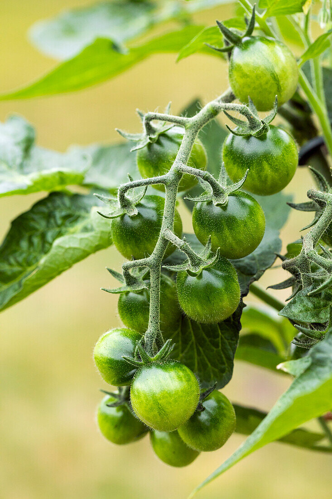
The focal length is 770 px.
> Point [146, 157] — depth? Round it.
0.32 metres
> What's the camera's distance to the green calyx seen at [218, 189]? Round it.
0.29 metres
> For this image, determine the depth of the cluster of green tomatoes seen at [202, 290]. Round it.
0.28 metres
> Using depth, how far is the cluster of green tomatoes seen at [202, 290] from the green tomato seen at [262, 71]? Round it.
0.09 metres
